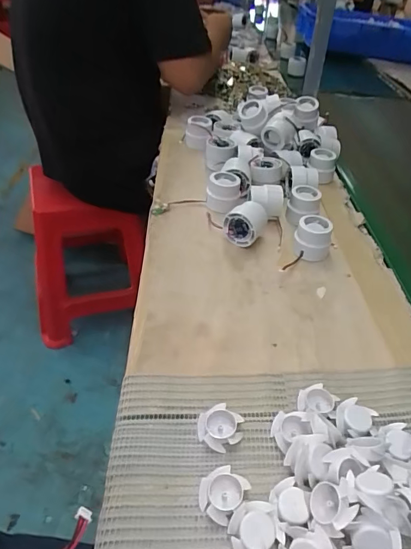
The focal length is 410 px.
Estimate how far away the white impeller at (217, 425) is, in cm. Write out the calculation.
Edges: (220, 402), (220, 453)
True span ≈ 4.6 cm
Apparent span = 453 − 402 = 51 px
Depth = focal length × true span ÷ apparent span = 410 × 4.6 ÷ 51 = 37.0 cm
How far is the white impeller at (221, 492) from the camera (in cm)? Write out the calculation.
Edges: (231, 466), (202, 511)
True span ≈ 4.3 cm
Apparent span = √((231 − 202)² + (511 − 466)²) = 54 px
Depth = focal length × true span ÷ apparent span = 410 × 4.3 ÷ 54 = 32.6 cm
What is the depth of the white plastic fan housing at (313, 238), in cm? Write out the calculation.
Edges: (313, 214), (313, 262)
True span ≈ 6.9 cm
Apparent span = 262 − 214 = 48 px
Depth = focal length × true span ÷ apparent span = 410 × 6.9 ÷ 48 = 58.9 cm
